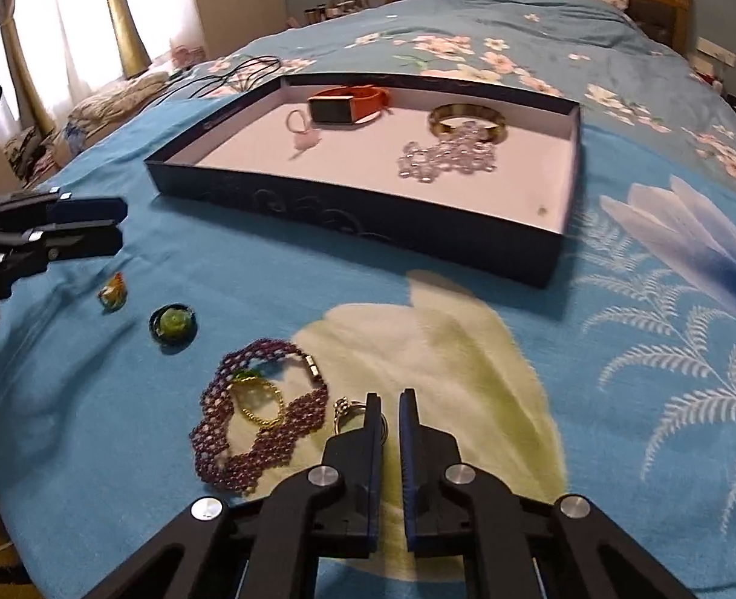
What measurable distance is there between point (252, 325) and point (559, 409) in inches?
5.26

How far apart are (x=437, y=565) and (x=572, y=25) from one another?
70.16 inches

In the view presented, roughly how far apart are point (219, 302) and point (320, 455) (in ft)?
0.315

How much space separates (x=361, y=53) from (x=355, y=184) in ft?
1.767

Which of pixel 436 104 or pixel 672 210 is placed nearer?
pixel 672 210

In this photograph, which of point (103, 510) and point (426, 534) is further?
point (103, 510)

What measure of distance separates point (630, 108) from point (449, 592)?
0.826m

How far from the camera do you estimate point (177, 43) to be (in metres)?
1.960

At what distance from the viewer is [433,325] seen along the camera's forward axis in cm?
15.2

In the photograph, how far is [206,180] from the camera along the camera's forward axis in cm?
22.0

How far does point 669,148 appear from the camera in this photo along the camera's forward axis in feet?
1.309

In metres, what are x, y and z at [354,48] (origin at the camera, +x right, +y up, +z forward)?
(-0.035, 0.518, 0.642)

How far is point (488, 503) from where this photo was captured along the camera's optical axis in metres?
0.064

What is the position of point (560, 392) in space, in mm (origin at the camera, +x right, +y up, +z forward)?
(72, -34, 123)

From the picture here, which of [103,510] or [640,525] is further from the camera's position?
[103,510]

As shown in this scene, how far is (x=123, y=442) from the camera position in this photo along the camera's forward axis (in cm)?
13.1

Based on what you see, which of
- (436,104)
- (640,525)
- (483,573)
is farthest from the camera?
(436,104)

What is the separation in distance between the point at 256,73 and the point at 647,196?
100.4 cm

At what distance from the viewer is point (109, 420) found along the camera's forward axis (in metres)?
0.139

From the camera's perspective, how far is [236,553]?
2.36 inches

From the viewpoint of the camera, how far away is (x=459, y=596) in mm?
83

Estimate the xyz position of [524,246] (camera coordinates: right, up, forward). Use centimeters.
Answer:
(6.5, 2.3, 14.5)

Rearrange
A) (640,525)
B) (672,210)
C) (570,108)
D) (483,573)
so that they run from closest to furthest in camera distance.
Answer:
(483,573) < (640,525) < (672,210) < (570,108)
